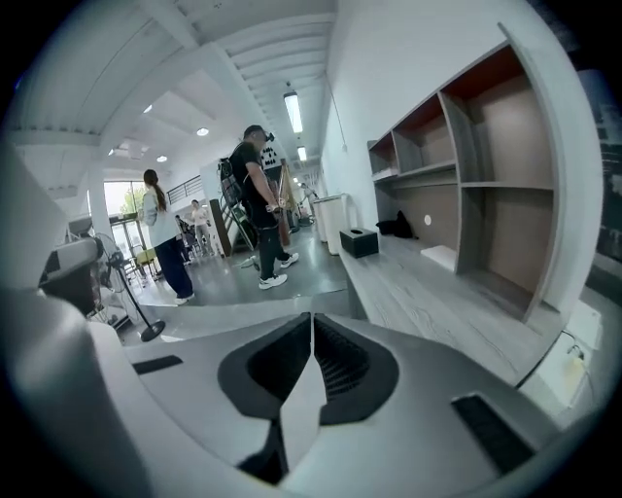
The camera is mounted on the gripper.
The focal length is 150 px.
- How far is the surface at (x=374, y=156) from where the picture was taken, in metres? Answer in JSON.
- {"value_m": 0.805}
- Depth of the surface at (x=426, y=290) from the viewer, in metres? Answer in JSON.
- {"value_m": 0.342}
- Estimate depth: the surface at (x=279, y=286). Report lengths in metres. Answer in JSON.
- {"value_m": 1.432}
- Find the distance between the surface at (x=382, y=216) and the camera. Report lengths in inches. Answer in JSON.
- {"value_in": 36.0}
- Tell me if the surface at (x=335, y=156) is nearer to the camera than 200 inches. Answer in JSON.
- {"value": true}
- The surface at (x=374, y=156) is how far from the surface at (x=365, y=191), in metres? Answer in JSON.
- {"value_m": 0.632}
